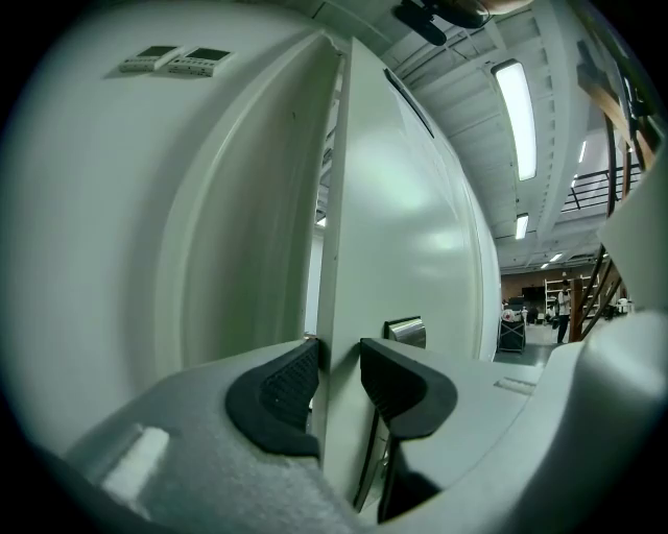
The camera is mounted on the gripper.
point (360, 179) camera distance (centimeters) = 12.6
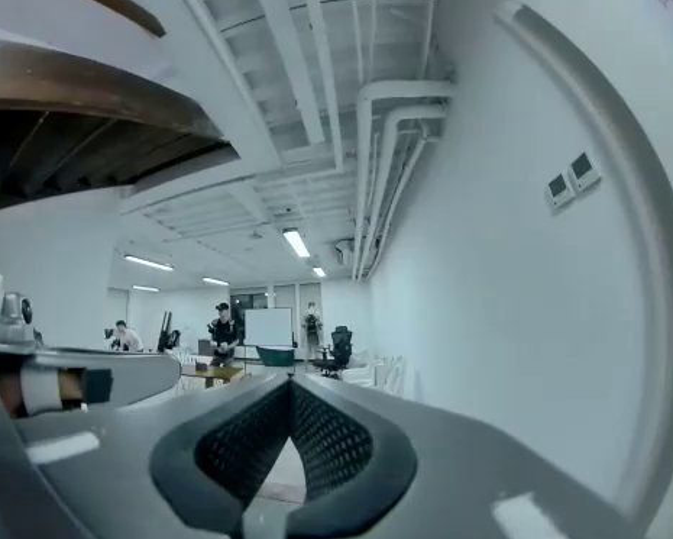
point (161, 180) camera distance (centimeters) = 139.2
